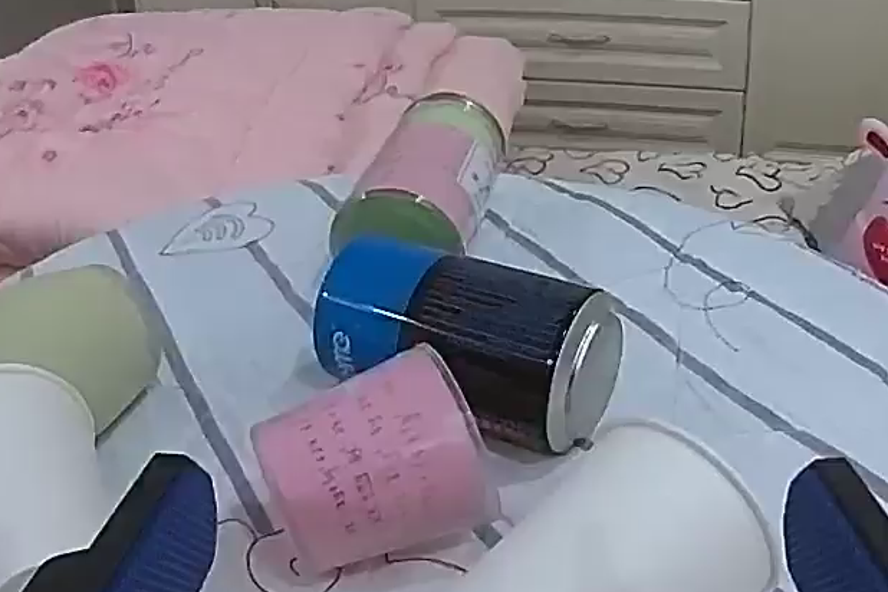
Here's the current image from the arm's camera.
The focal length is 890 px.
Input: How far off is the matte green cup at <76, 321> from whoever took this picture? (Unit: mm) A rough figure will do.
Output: 326 millimeters
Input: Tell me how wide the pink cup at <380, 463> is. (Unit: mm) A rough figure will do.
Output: 67 millimeters
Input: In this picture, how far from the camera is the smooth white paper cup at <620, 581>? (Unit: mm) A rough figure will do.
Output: 218 millimeters
